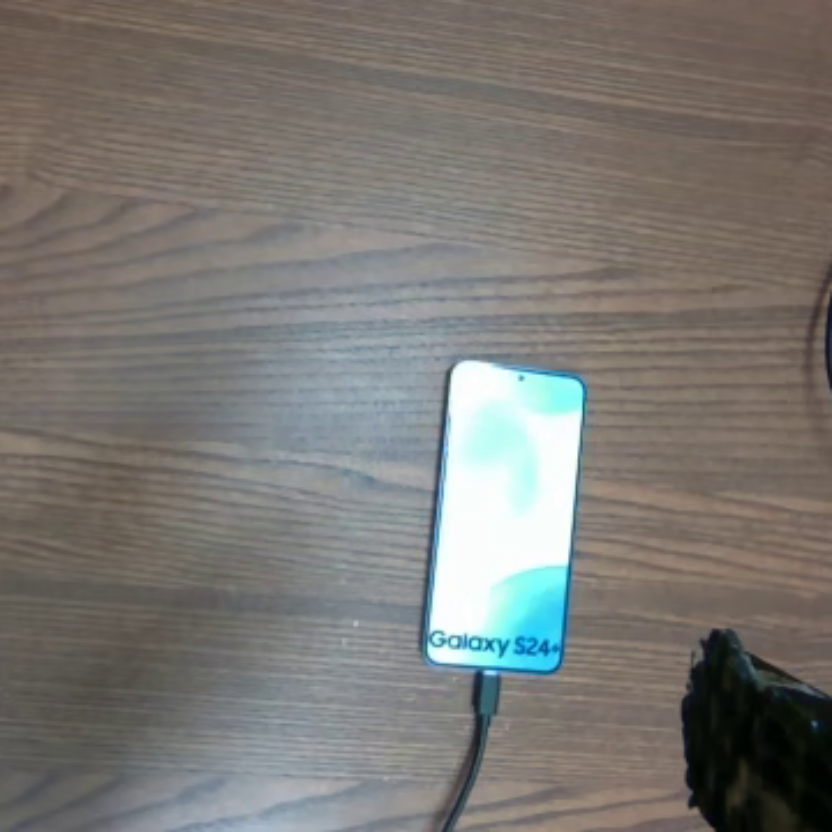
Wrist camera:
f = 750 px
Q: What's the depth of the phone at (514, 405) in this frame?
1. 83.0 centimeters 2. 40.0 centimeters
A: 2
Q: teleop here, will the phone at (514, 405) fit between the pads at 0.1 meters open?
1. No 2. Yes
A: 2
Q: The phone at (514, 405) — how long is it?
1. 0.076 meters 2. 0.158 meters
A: 2
